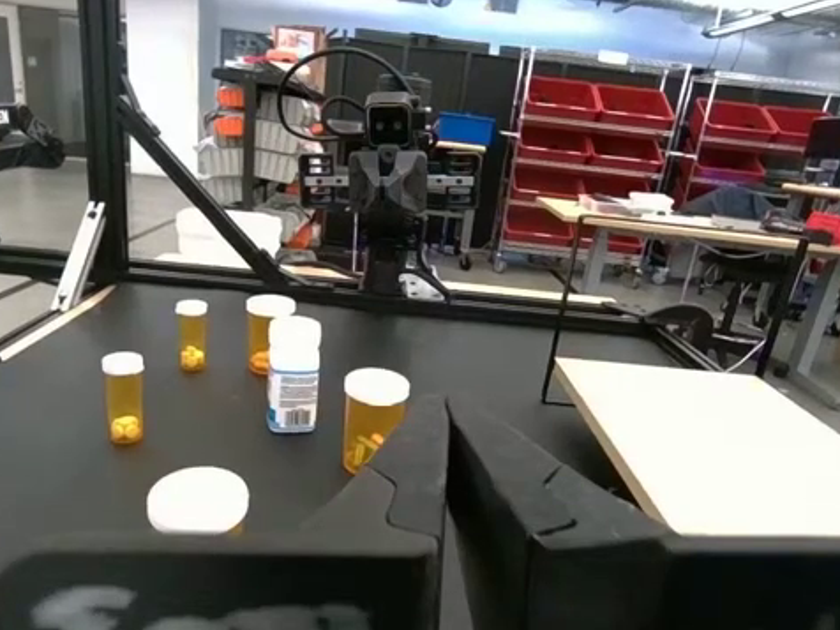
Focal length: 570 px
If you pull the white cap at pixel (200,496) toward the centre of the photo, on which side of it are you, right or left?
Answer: Right
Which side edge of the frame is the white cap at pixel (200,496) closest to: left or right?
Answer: Left
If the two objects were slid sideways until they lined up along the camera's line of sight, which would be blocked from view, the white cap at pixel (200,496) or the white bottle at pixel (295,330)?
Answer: The white bottle
